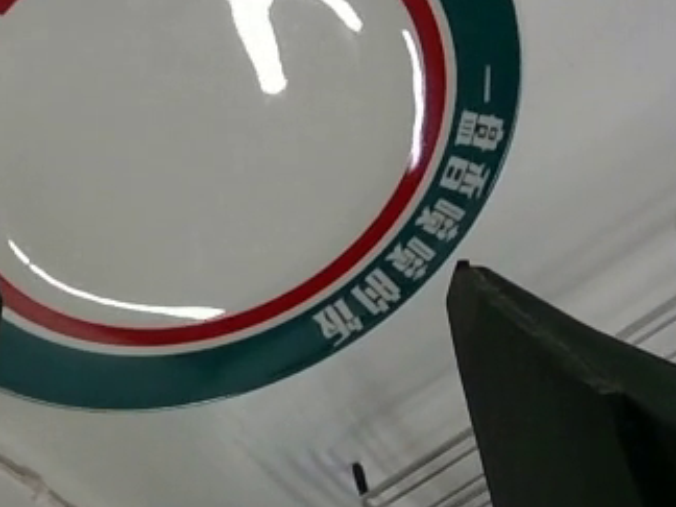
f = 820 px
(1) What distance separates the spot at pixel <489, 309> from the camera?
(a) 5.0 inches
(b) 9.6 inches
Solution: a
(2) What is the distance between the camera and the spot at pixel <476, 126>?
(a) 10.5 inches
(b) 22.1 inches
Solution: a
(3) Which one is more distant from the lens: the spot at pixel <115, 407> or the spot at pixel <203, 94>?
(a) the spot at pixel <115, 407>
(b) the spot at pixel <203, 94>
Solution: a
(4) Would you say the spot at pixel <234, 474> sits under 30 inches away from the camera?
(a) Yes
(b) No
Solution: a
